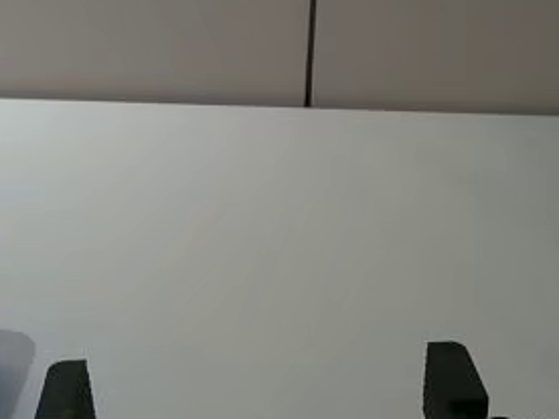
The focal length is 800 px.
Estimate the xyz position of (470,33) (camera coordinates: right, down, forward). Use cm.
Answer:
(12.8, -11.9, 53.9)

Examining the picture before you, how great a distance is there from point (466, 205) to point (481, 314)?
93 millimetres

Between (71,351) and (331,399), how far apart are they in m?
0.118

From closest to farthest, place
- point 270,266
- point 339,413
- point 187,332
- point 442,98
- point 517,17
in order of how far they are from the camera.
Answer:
point 339,413 → point 187,332 → point 270,266 → point 517,17 → point 442,98

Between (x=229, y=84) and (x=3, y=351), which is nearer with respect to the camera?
(x=3, y=351)

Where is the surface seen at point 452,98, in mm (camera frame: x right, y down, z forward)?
(121, -79, 566)

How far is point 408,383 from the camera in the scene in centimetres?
35.5

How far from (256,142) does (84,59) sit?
0.471ft

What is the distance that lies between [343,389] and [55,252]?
0.169 meters

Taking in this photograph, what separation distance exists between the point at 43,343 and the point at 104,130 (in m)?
0.200

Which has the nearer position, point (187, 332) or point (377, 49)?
point (187, 332)

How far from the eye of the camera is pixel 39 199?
455mm

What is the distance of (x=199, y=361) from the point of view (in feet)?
1.177

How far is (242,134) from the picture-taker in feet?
1.729

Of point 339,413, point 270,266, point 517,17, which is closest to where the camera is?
point 339,413

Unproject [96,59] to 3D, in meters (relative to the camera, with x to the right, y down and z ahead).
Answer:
(-0.130, -0.107, 0.557)

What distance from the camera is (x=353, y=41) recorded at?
0.545 metres

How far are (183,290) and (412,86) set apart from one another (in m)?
0.251

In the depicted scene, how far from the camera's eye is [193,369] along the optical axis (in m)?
0.355

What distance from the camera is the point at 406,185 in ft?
1.581

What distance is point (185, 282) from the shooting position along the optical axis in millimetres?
402

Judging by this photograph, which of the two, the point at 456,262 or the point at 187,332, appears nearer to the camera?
the point at 187,332

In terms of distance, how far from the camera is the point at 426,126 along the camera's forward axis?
0.542 m
